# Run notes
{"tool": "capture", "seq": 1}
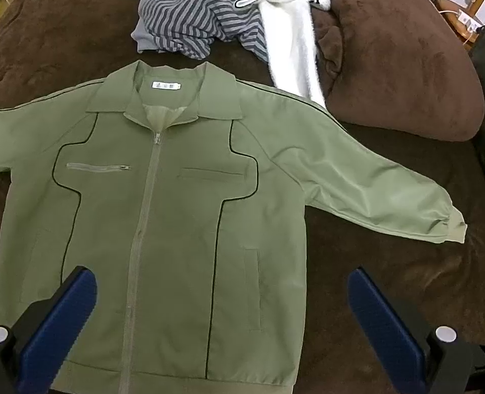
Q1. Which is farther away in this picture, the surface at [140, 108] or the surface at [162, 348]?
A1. The surface at [140, 108]

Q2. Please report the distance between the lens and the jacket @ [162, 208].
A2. Around 50.1 cm

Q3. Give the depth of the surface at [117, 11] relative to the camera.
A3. Around 73.2 cm

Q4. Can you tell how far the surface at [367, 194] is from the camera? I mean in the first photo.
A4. Around 54.3 cm

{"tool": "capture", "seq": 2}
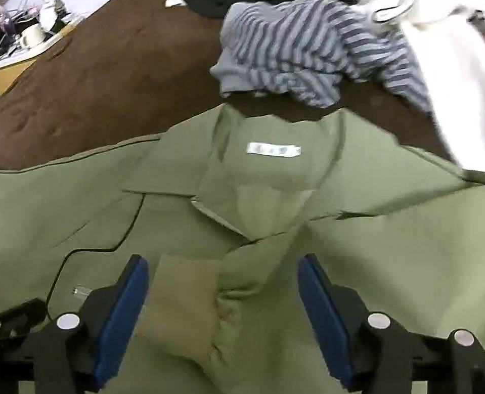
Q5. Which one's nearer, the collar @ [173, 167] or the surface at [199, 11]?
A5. The collar @ [173, 167]

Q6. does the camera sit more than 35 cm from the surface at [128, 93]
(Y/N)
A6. Y

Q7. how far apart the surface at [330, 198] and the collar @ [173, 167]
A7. Around 17.2 cm

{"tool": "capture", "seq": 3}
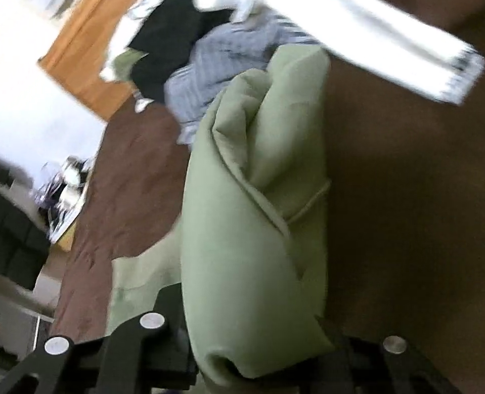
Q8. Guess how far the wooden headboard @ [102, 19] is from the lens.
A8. Around 104.5 cm

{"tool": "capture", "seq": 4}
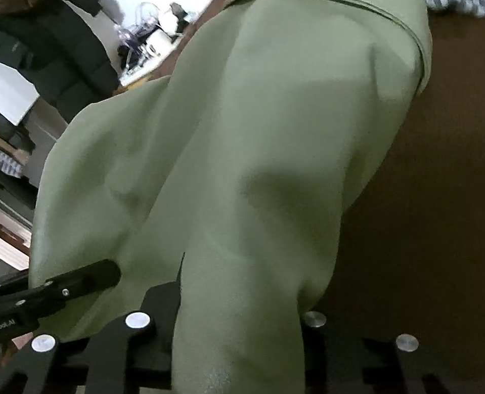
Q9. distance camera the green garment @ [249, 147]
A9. Around 8.9 cm

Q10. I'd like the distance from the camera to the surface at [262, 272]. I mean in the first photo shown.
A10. Around 47.4 cm

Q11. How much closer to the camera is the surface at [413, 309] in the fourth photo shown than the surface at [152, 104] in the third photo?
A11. 83.2 cm

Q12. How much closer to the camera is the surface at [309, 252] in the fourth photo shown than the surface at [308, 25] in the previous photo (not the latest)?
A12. 34.1 cm

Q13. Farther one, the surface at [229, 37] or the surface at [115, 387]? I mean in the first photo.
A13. The surface at [229, 37]

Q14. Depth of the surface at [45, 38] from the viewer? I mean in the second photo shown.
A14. Around 104.3 cm

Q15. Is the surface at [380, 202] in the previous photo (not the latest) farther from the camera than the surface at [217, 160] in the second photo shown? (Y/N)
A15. N

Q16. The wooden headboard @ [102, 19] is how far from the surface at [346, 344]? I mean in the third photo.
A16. Around 138.4 cm

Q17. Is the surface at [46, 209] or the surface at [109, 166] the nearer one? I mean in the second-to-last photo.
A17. The surface at [109, 166]

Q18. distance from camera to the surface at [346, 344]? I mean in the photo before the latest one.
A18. Around 7.1 cm

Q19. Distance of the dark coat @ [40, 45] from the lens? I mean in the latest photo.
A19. Around 108.0 cm

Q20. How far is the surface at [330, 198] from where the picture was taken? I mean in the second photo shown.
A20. Around 30.4 cm

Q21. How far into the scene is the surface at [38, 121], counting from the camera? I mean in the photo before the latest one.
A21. Around 142.8 cm

